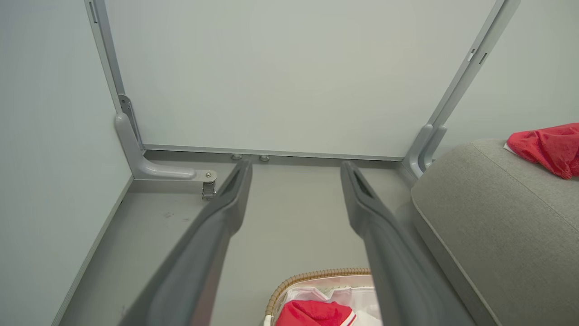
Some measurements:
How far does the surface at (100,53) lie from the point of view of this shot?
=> Somewhere near 40.3 cm.
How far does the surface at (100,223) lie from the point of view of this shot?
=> Somewhere near 43.6 cm.
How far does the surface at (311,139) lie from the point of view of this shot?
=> Somewhere near 76.1 cm.
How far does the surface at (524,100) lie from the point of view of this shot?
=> Somewhere near 78.8 cm.
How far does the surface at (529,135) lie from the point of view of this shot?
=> Somewhere near 46.3 cm.
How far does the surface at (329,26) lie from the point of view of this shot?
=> Somewhere near 54.8 cm.
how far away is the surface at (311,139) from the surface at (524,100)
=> Just about 82.6 cm.
